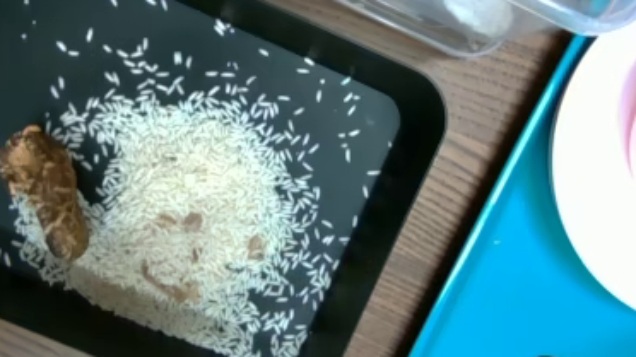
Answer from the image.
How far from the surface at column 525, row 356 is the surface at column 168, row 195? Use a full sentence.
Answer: A straight line from the surface at column 168, row 195 to the surface at column 525, row 356 would be 21.9 centimeters long.
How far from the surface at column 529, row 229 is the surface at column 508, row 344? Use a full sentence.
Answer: A straight line from the surface at column 508, row 344 to the surface at column 529, row 229 would be 6.6 centimeters long.
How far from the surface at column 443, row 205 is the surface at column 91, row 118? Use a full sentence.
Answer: A straight line from the surface at column 91, row 118 to the surface at column 443, row 205 would be 19.5 centimeters long.
